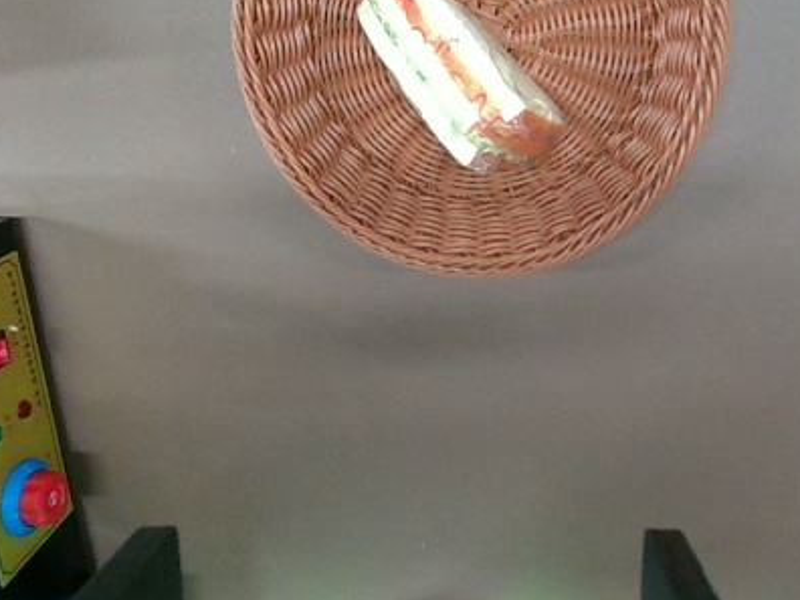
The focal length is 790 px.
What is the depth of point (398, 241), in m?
0.518
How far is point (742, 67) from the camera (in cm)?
50.7
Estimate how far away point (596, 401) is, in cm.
60.3
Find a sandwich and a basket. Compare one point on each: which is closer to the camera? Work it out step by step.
Sandwich: pixel (453, 61), depth ≈ 42.6 cm
Basket: pixel (633, 156), depth ≈ 49.8 cm
Compare the depths: 42.6 < 49.8
Closer: sandwich
